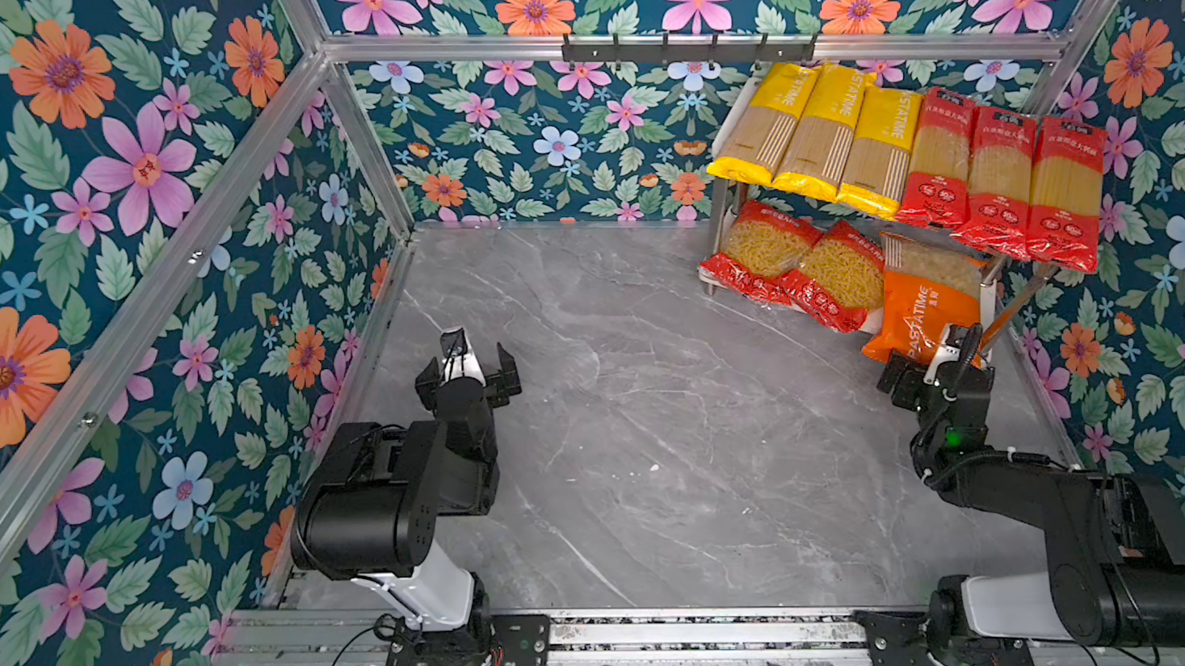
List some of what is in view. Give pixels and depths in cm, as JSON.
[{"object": "black hook rail", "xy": [663, 53], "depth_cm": 94.0}]
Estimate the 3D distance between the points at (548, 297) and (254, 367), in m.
0.471
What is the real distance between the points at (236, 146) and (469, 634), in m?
0.684
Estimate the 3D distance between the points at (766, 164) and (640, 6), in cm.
34.0
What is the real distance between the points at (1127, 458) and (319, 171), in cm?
134.4
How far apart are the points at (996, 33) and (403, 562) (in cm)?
107.3
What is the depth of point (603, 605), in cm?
79.4
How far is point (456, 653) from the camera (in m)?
0.695
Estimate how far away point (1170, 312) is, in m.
0.795
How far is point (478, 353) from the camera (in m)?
1.044
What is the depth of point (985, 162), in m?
0.785
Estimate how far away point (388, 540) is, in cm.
46.2
